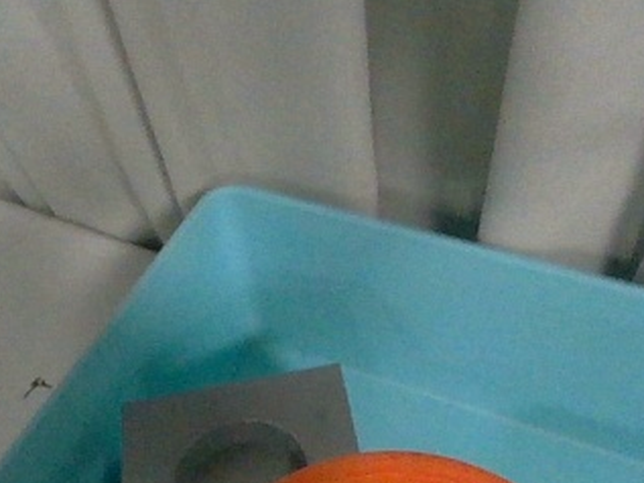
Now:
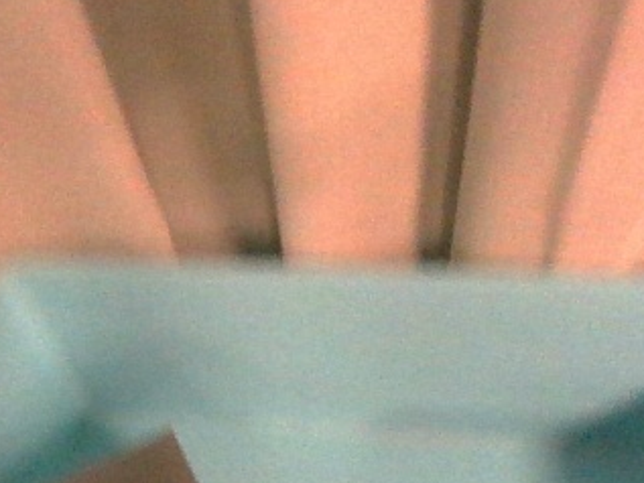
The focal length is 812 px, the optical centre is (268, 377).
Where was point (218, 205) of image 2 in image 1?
[429, 179]
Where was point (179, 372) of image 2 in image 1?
[351, 321]
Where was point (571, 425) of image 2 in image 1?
out of view
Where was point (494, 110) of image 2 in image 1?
out of view
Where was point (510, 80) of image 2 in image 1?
out of view
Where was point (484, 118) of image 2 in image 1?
out of view
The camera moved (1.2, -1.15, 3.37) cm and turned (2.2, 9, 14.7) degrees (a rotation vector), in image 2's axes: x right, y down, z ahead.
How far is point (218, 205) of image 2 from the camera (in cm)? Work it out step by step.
In image 1: (429, 179)
Lens distortion: small
Corrected for the turn = (429, 179) rotated by (-2.2, -9, -14.7) degrees = (250, 197)
Shift in x = 250 - 218 = 32 px
Pixels from centre = 250 - 268 = -18 px
Depth = (focal length * move right - pixels from centre * move ahead) / shift = (812 * 1.2 - (-18) * 3.37) / 32 = (974.4 - (-60.66)) / 32 = 1035.06 / 32 = 32.3 cm
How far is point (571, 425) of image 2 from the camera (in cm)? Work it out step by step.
In image 1: out of view, so can't triangulate
Estimated depth ~ 35.1 cm
